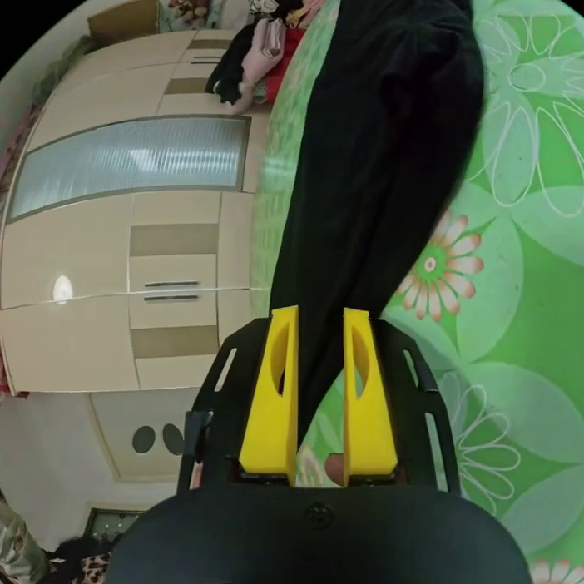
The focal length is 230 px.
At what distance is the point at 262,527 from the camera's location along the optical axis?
33 mm

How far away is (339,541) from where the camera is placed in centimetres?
2.9

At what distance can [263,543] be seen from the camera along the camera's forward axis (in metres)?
0.03

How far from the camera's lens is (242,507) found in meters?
0.04

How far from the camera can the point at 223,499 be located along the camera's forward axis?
0.129 feet

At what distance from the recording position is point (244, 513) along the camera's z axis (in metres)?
0.04

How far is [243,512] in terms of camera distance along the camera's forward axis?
0.04 meters

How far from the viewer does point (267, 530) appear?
0.03 metres
